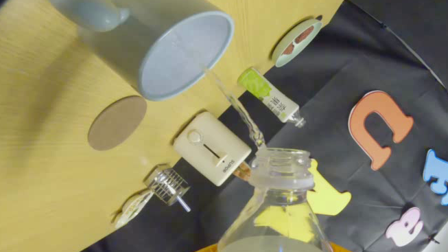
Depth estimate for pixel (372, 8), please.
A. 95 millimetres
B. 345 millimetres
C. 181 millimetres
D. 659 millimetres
D
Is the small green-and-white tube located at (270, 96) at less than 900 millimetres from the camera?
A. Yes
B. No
A
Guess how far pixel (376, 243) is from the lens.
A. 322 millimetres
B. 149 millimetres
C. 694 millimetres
C
